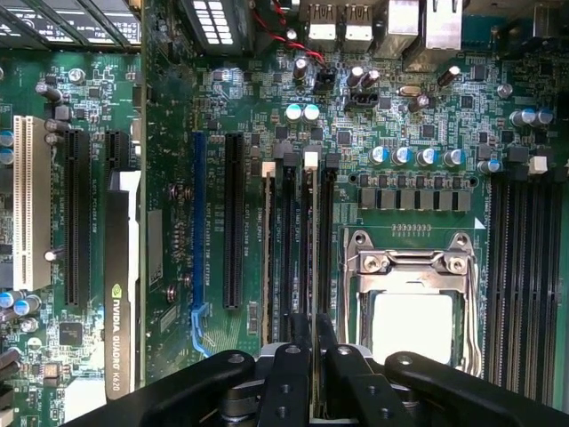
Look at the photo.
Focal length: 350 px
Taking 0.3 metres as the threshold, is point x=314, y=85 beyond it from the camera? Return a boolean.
false
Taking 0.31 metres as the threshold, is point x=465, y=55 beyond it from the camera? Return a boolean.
false
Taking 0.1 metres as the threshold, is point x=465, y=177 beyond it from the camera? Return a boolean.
true
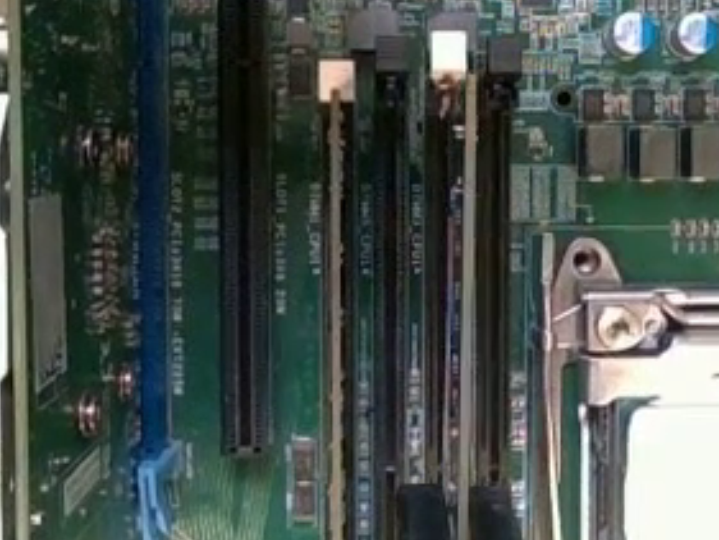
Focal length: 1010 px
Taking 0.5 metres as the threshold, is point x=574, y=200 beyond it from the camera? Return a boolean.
false
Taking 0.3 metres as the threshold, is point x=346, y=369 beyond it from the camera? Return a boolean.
false
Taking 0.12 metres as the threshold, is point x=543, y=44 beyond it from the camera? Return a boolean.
true
